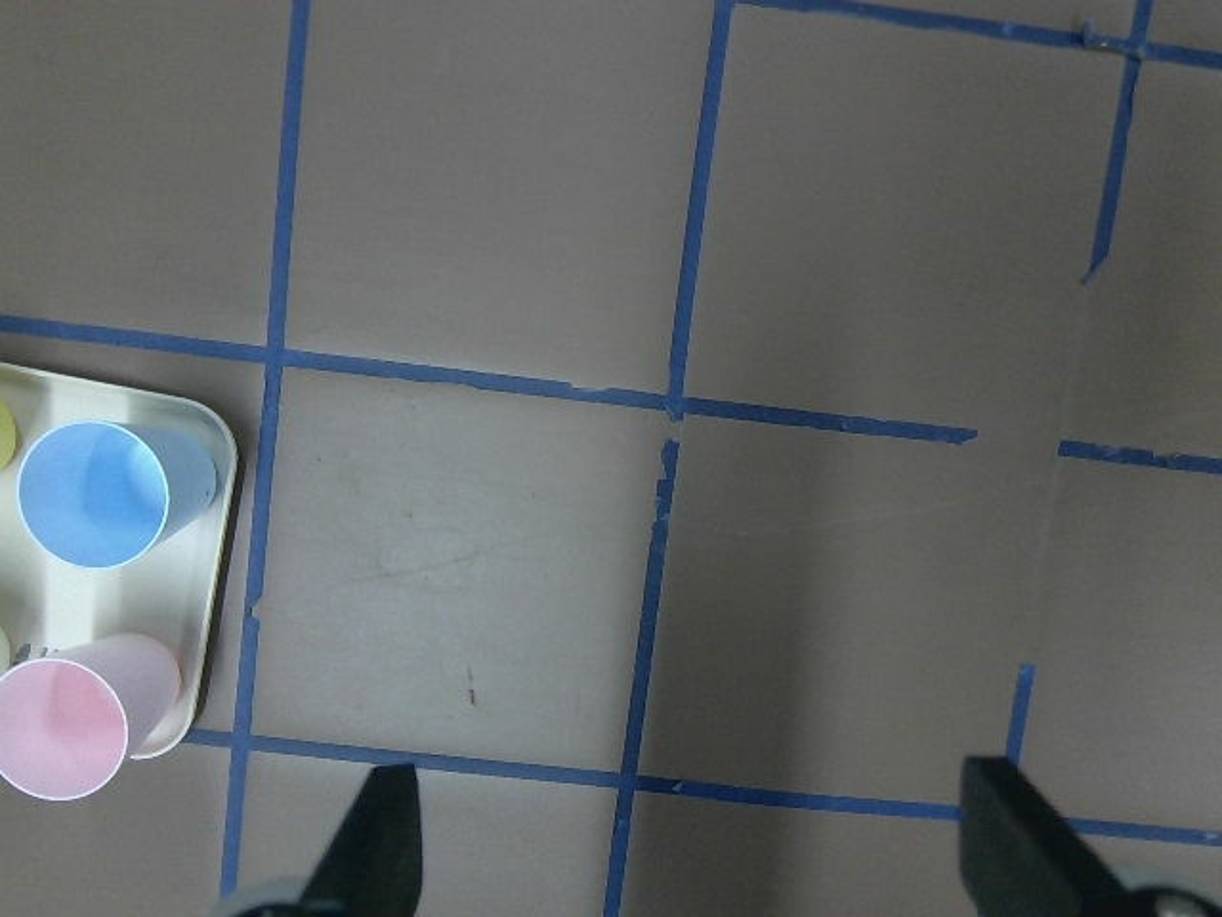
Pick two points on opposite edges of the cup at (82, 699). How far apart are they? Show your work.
True size ≈ 7.4 cm
Opposite edges: (68, 650), (107, 782)
Size in the image = √((107 - 68)² + (782 - 650)²) = 138 px
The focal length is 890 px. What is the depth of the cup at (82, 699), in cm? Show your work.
Depth = focal length × true size / size in the image = 890 × 7.4 / 138 = 47.7 cm
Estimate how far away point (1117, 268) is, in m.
0.529
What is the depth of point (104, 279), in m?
0.515
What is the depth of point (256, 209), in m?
0.512
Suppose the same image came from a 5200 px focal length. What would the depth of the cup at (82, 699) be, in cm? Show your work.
Depth = focal length × true size / size in the image = 5200 × 7.4 / 138 = 278.8 cm
